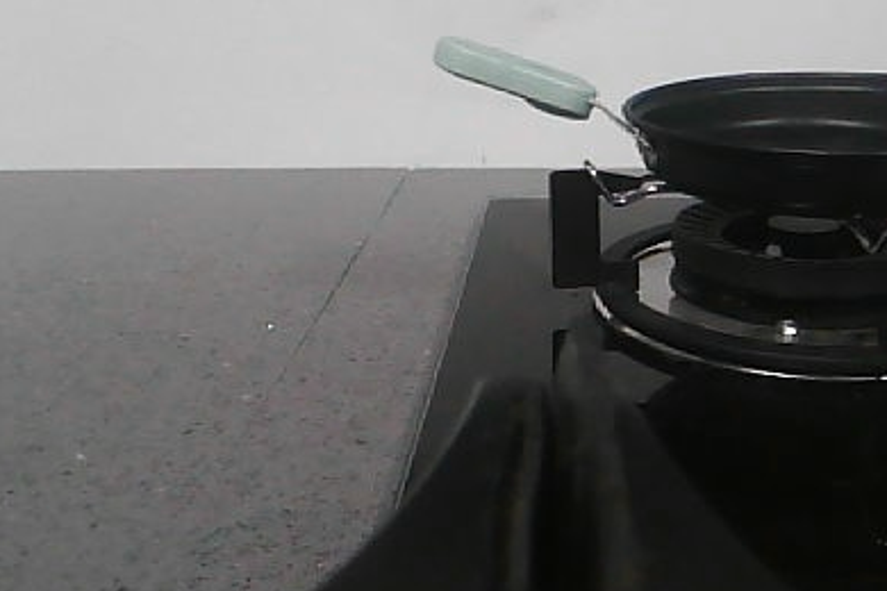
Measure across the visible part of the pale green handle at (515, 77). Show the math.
Actual size ≈ 6.4 cm
Opposite edges: (435, 48), (600, 108)
Size in pixels = sqrt((600 - 435)^2 + (108 - 48)^2) = 176 px
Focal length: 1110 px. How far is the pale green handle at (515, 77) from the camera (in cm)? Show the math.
Distance from the camera = focal length * actual size / size in pixels = 1110 * 6.4 / 176 = 40.4 cm
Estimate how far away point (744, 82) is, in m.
0.530
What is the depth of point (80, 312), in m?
0.487
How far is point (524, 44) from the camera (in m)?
0.717
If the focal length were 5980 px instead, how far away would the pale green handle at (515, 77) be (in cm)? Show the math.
Distance from the camera = focal length * actual size / size in pixels = 5980 * 6.4 / 176 = 217.5 cm
